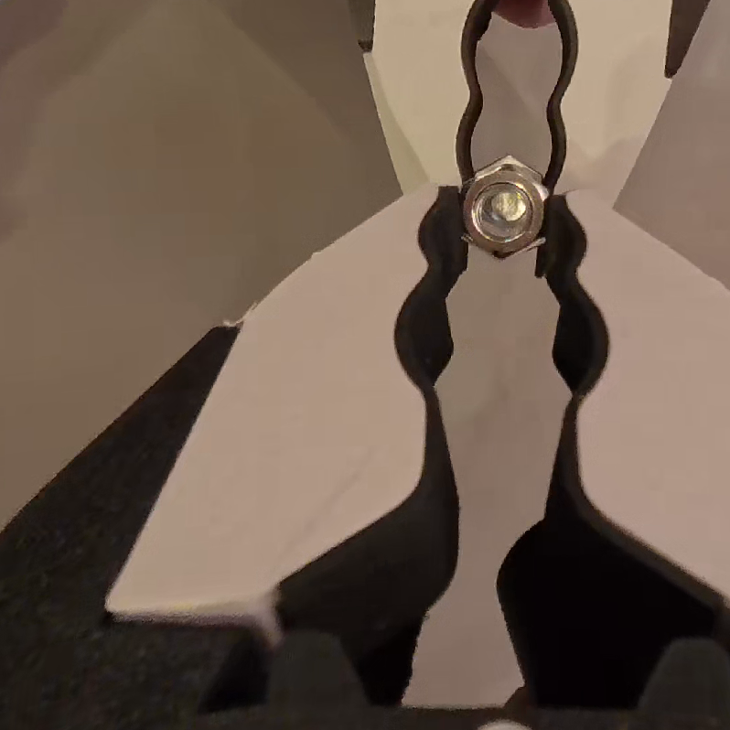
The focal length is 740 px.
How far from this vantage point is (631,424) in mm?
78

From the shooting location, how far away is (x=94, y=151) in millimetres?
281

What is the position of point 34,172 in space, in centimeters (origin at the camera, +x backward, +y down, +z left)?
(-27.9, -7.1, 11.3)

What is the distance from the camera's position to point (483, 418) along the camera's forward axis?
25.9cm

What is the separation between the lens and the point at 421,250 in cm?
10.7

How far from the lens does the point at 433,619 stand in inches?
9.59

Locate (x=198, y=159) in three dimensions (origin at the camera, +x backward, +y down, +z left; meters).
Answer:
(-0.282, -0.079, 0.059)

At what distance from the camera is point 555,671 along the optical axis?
0.744 feet

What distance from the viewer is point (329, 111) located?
288 millimetres

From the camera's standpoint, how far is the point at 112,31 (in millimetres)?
294

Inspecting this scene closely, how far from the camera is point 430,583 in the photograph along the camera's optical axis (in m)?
0.079
